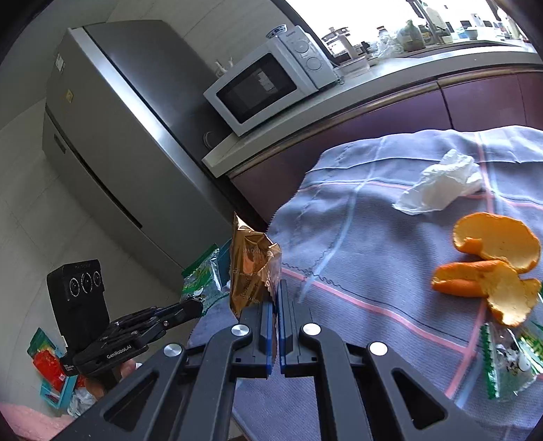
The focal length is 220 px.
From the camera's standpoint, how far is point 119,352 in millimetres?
113

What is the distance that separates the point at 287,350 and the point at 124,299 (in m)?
1.490

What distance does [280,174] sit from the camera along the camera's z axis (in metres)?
0.657

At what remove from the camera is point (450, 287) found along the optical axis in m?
0.104

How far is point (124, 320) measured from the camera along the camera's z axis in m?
0.182

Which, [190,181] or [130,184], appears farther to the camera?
[130,184]

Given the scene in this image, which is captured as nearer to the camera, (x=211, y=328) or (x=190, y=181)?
(x=211, y=328)

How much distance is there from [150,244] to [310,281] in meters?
1.063

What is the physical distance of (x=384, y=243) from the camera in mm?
186

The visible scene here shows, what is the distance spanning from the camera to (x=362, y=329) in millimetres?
139

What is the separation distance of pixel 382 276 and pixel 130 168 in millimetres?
846

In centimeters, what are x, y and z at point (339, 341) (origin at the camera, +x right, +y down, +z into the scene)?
(2.6, 4.5, 6.9)

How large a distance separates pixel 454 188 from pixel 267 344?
0.669ft

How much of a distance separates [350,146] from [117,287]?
58.07 inches

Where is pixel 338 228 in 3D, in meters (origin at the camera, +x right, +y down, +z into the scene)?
(0.077, 0.008, 0.239)

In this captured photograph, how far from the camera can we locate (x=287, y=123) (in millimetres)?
540

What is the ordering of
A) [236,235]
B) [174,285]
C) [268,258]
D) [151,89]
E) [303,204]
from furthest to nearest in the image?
[174,285]
[151,89]
[303,204]
[236,235]
[268,258]

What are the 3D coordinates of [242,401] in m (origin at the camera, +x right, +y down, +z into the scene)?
(-0.027, 0.164, 0.143)

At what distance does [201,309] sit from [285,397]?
11.3cm

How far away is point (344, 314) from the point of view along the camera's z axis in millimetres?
159

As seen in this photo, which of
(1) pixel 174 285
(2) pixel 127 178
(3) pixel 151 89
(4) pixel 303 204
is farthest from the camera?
(1) pixel 174 285

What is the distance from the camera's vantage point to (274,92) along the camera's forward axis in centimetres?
66.4

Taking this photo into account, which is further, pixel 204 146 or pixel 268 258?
pixel 204 146
